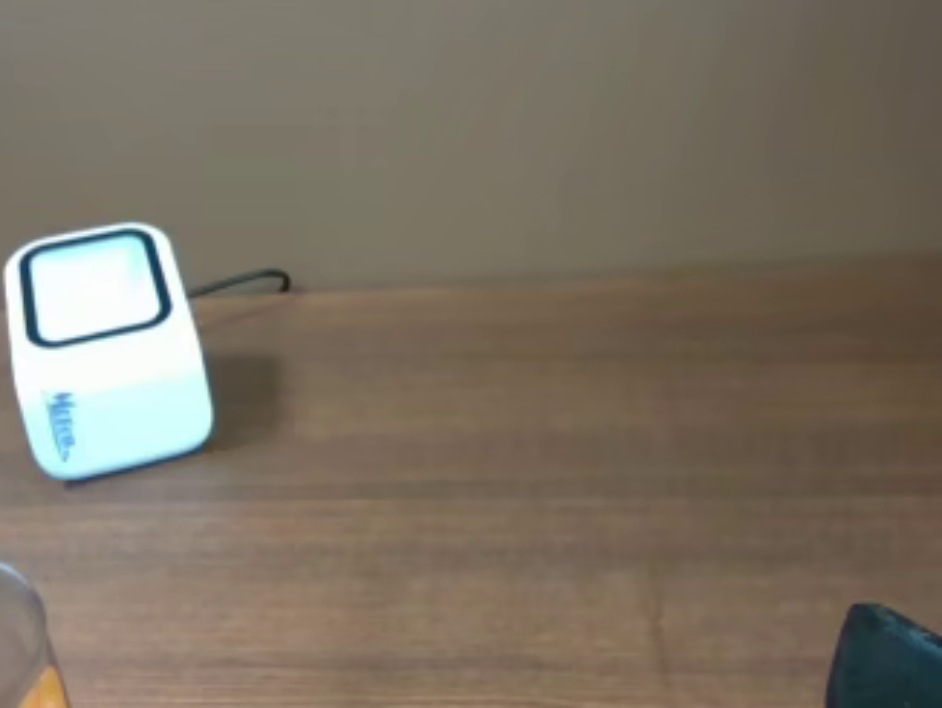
Question: would the white scanner be more than 15cm across
Answer: No.

Question: depth of the white scanner
Answer: 44.9cm.

